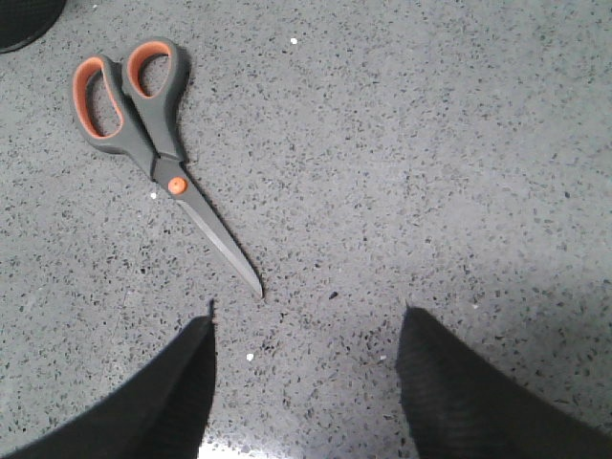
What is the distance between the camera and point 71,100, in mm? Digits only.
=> 297
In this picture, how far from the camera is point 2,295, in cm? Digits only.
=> 26.8
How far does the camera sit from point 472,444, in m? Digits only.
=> 0.071
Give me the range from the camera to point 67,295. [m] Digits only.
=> 0.259
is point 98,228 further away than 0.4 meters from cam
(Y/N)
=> N
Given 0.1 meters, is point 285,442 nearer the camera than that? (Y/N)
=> N
